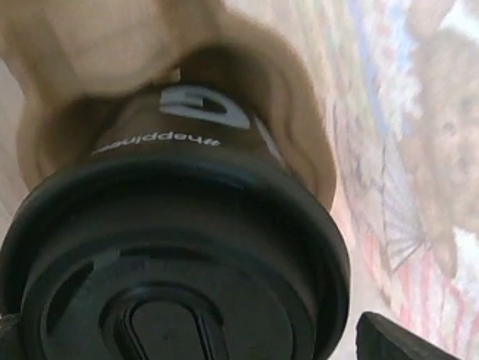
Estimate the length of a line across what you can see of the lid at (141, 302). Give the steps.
Real size ≈ 9.0 cm
Edge pixels: (0, 302), (347, 302)
Size in pixels = 347 - 0 = 347 px
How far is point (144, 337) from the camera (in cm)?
14.0
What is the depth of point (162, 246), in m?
0.12
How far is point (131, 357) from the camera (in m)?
0.14
